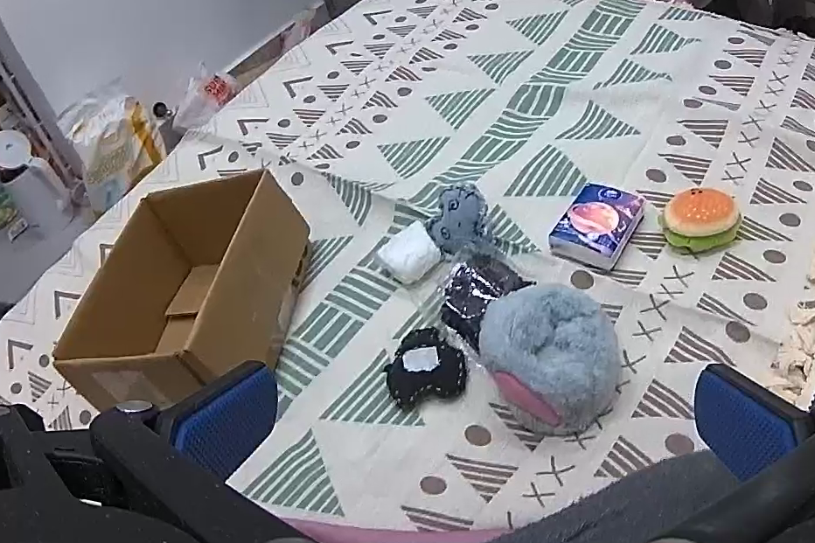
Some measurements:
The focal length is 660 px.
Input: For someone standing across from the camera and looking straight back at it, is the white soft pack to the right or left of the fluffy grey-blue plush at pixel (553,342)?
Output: Right.
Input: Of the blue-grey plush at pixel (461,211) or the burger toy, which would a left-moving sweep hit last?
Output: The blue-grey plush.
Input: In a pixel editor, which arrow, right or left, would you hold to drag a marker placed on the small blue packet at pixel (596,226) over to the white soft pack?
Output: Left.
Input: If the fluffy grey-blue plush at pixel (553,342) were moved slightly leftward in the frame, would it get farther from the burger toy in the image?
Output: Yes.
